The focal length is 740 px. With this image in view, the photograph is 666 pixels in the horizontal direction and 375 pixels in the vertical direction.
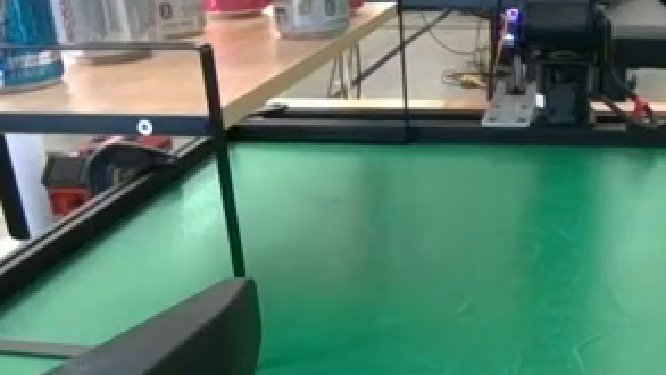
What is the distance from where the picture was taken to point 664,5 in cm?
106.9

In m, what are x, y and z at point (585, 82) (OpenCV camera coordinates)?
(0.254, -0.105, 0.711)

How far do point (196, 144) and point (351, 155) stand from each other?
153 mm

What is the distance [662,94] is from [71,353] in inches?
31.89

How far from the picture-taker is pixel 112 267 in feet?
1.820

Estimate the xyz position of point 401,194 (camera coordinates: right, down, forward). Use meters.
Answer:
(0.061, 0.006, 0.634)

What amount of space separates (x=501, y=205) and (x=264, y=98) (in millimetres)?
251

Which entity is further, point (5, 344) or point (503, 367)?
point (5, 344)

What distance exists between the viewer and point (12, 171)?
2559mm

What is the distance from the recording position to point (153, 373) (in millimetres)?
78

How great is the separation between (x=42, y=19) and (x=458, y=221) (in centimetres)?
31.5

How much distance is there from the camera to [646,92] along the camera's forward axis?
95.6 cm

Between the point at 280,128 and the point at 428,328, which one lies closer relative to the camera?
the point at 428,328

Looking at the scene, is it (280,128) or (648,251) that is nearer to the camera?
(648,251)

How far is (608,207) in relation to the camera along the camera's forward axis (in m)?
0.566

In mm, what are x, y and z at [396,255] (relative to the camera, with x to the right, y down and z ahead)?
(47, 49, 528)

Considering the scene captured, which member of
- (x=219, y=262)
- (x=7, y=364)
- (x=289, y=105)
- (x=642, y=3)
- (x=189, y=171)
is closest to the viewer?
(x=7, y=364)

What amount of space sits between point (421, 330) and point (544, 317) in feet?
0.243

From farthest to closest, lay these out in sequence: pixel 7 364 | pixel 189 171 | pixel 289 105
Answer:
pixel 289 105 > pixel 189 171 > pixel 7 364

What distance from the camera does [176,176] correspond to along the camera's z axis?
720mm

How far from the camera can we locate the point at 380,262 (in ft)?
1.702

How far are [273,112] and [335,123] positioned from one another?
8.5 cm

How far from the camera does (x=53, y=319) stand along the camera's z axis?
0.492m
